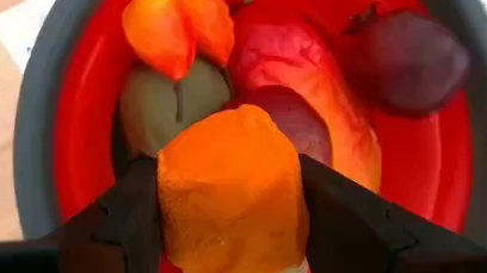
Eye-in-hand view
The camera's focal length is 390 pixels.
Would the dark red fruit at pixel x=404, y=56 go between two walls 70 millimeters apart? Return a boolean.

true

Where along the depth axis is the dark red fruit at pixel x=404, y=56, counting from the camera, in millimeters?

155

